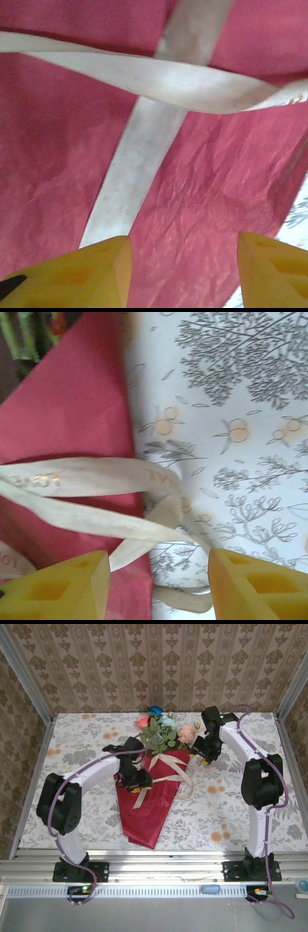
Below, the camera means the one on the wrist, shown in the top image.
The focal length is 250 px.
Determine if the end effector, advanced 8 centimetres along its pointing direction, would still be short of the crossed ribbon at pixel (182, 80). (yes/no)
no

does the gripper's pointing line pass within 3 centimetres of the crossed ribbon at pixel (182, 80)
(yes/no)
no

